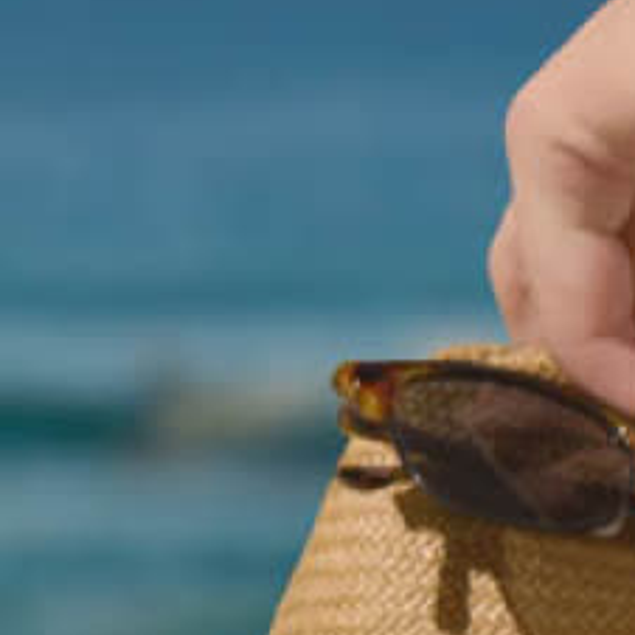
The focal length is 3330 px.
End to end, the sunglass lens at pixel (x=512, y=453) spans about 1.9 in.
